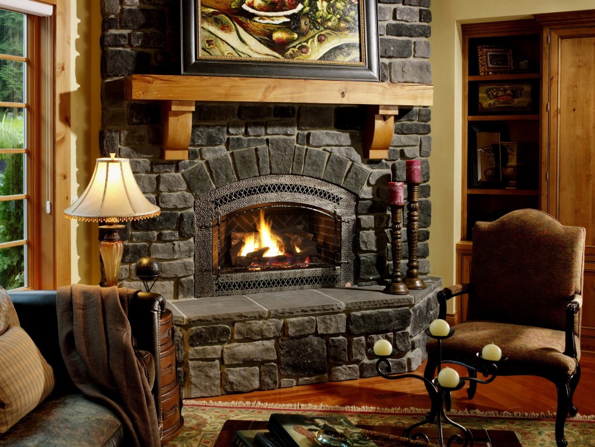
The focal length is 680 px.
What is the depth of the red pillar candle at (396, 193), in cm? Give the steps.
Edge pixels: (396, 181), (396, 205)
Actual span ≈ 14.8 cm
Apparent span = 205 − 181 = 24 px
Depth = focal length × actual span / apparent span = 680 × 14.8 / 24 = 419.3 cm
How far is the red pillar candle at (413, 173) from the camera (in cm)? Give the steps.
Edge pixels: (413, 159), (413, 183)
Actual span ≈ 15.0 cm
Apparent span = 183 − 159 = 24 px
Depth = focal length × actual span / apparent span = 680 × 15.0 / 24 = 425.0 cm
